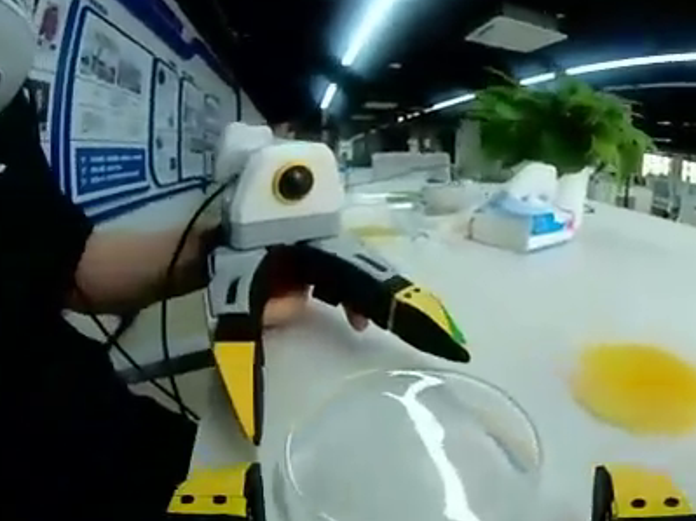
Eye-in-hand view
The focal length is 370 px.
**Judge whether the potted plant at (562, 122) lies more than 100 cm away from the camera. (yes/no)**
No.

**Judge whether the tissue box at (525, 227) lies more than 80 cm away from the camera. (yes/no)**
No.

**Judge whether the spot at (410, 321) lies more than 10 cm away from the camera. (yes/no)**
Yes.

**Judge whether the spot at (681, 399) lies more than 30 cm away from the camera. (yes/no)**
No.

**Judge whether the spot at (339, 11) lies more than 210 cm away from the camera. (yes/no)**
Yes.

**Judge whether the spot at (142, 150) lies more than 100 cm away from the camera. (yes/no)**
Yes.

